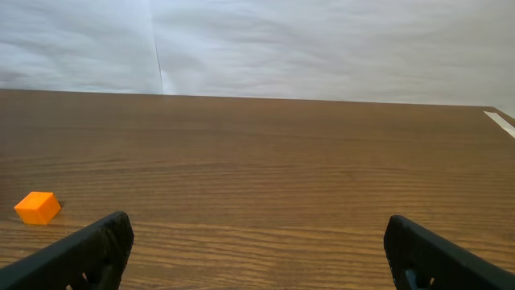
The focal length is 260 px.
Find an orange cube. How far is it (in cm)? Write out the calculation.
Location: (38, 208)
Endpoints: (27, 195), (49, 220)
Size in pixels = √((49 − 27)² + (220 − 195)²) = 33 px
True size ≈ 4.0 cm
Distance = focal length × true size ÷ size in pixels = 260 × 4.0 ÷ 33 = 31.5 cm
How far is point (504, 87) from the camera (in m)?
0.607
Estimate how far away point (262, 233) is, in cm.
30.3
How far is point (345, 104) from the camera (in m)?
0.617
